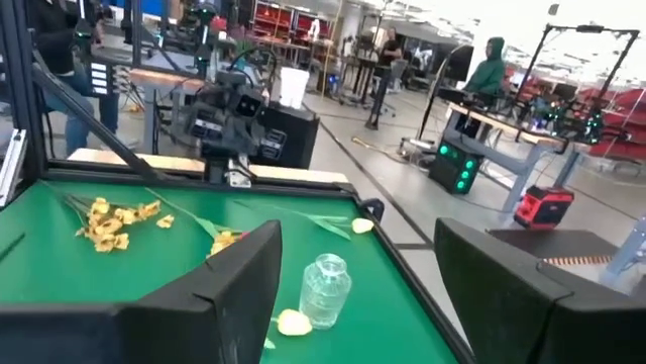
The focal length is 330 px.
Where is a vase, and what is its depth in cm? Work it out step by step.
Position in the image: (325, 292)
Opposite edges: (312, 325), (335, 255)
Span in the image = sqrt((335 - 312)**2 + (325 - 255)**2) = 74 px
Physical span ~ 11.0 cm
Depth = focal length * physical span / span in the image = 330 * 11.0 / 74 = 49.1 cm
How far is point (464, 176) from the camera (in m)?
3.53
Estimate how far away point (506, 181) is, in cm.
400.8
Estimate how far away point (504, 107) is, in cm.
346.6
